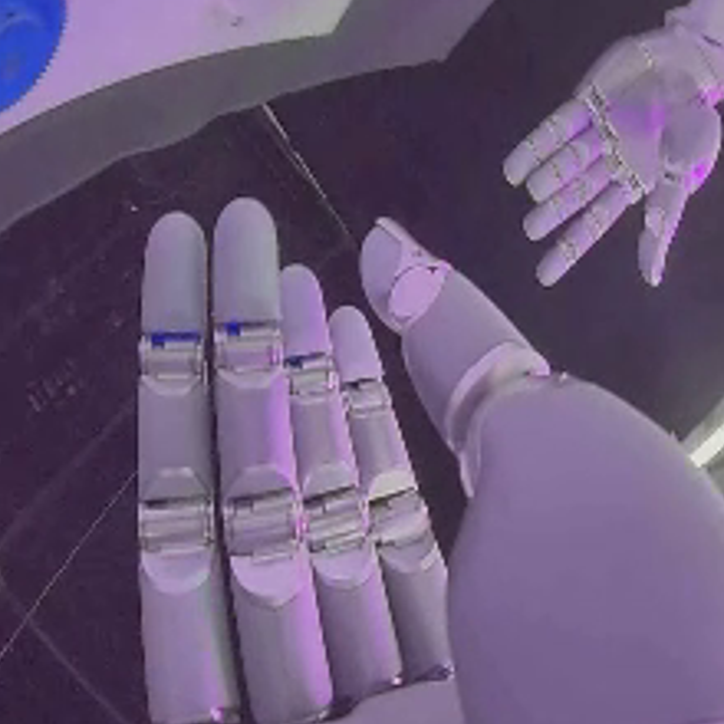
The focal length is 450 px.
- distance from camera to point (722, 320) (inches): 34.4
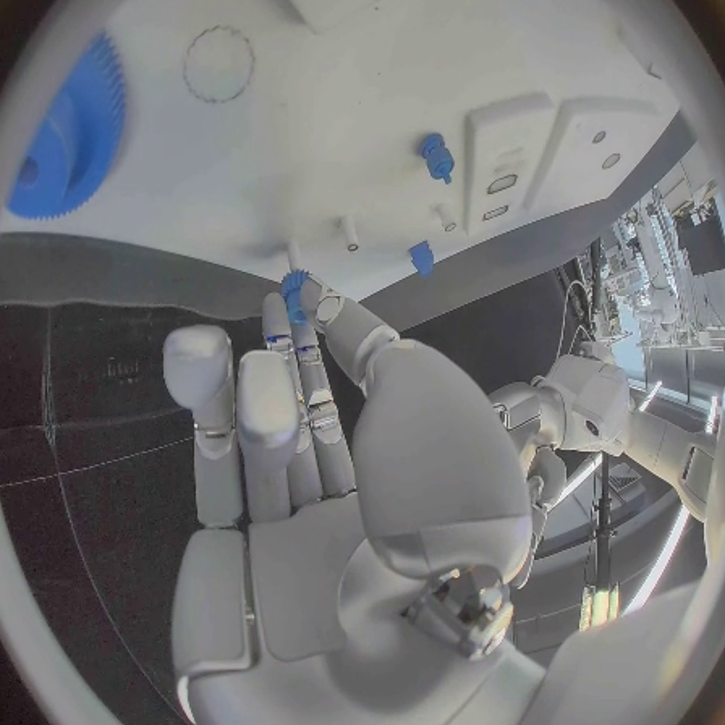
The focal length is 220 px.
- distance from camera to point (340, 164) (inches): 3.7
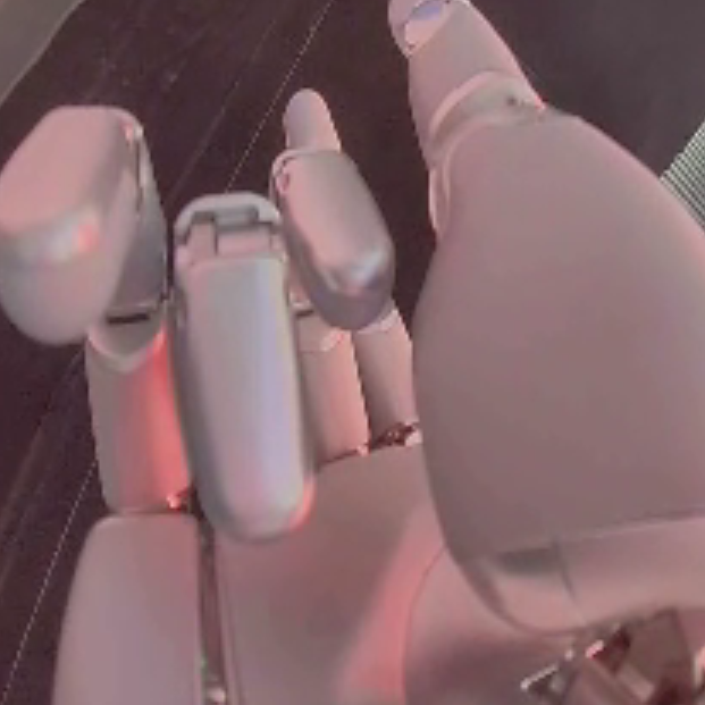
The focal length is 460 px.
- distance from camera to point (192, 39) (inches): 26.7
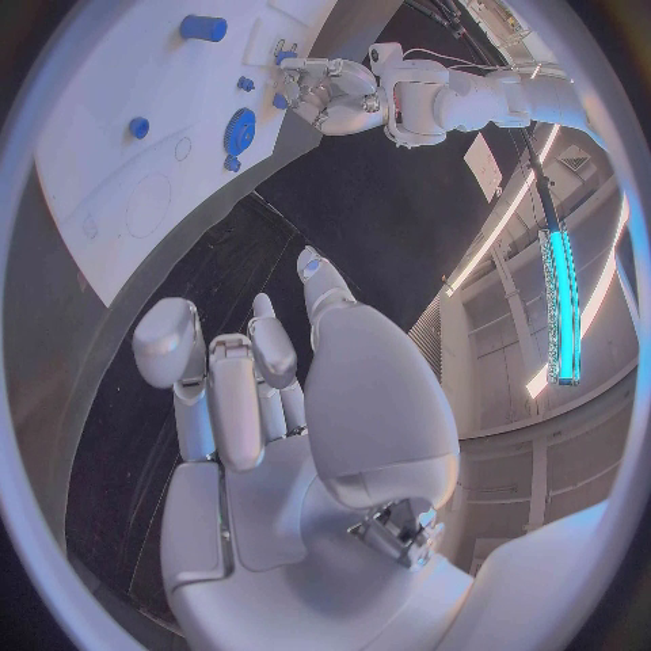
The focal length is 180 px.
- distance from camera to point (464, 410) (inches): 60.9
